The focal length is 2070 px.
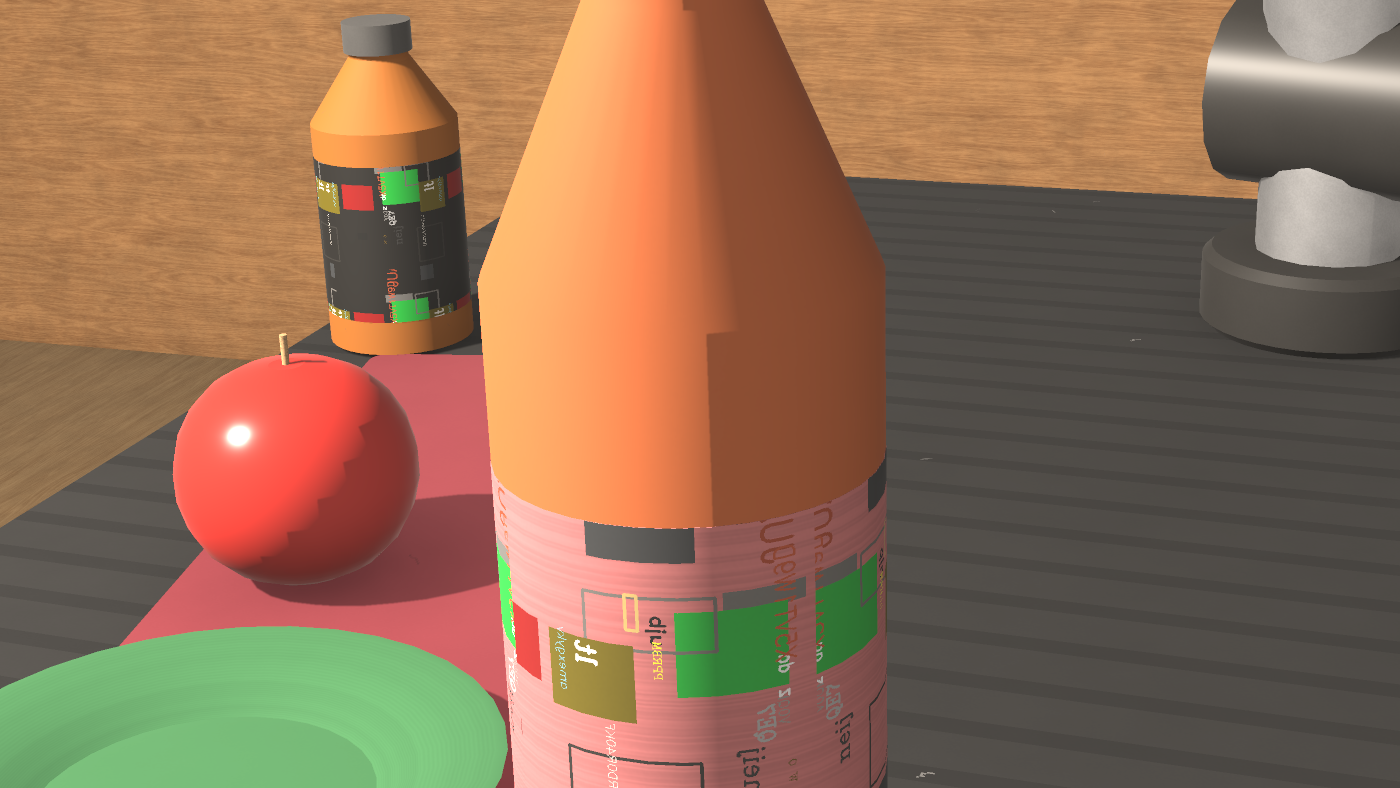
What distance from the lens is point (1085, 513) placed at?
73.7 centimetres

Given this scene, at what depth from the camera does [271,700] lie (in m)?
0.61

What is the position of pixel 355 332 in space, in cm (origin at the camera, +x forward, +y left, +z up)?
(92.0, 15.3, 2.7)

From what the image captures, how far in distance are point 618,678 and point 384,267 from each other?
552mm

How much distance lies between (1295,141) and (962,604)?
1.012 feet

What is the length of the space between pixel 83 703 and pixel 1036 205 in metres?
0.66

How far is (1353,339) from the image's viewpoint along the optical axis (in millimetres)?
871

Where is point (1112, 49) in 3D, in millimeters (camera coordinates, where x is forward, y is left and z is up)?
(3102, -618, 516)

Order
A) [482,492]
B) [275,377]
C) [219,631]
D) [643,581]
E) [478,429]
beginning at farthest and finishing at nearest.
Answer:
[478,429]
[482,492]
[275,377]
[219,631]
[643,581]

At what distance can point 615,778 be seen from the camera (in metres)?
0.39

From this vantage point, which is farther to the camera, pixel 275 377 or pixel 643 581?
pixel 275 377

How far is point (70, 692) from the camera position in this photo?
60.5 centimetres

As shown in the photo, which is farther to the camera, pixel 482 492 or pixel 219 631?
pixel 482 492

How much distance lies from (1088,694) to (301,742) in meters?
0.23

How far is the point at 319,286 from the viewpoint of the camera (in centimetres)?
368.1

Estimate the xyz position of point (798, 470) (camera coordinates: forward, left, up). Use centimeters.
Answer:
(36.6, -1.7, -1.4)

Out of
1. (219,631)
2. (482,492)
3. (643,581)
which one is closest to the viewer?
(643,581)

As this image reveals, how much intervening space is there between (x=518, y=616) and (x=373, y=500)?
0.29 meters

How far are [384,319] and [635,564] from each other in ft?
1.85

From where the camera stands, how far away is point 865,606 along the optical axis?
1.278 ft

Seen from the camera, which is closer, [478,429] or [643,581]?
[643,581]

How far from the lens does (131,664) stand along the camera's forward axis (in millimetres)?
619

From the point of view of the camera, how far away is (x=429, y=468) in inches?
31.18
